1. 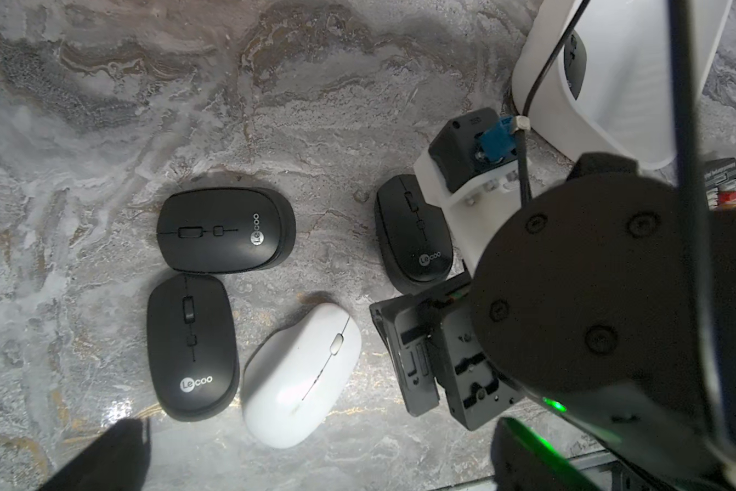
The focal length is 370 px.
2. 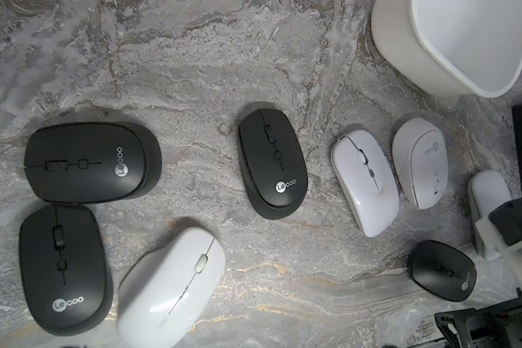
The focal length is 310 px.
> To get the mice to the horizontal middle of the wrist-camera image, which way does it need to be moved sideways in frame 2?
Right
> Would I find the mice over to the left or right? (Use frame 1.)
Left
